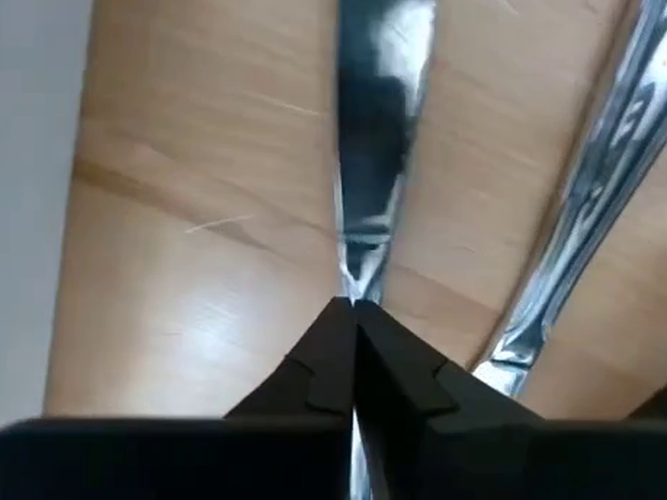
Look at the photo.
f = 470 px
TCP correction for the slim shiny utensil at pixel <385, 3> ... Right 0.005 m, up 0.066 m.
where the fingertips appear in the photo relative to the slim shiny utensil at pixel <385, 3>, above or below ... Below.
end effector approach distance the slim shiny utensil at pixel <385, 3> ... 0.007 m.
